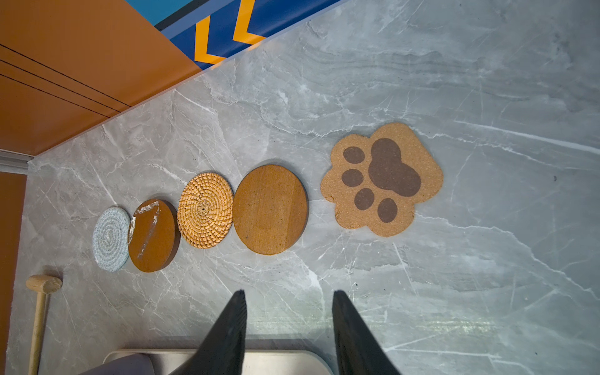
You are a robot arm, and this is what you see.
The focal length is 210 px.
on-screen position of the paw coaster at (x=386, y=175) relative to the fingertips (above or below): above
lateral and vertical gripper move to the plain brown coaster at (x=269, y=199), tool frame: left 3.4 centimetres, down 5.4 centimetres
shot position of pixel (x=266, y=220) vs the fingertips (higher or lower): higher
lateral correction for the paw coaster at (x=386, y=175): right
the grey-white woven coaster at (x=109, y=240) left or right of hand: left
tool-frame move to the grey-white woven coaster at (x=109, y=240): left 34.0 centimetres, down 17.0 centimetres, forward 23.5 centimetres
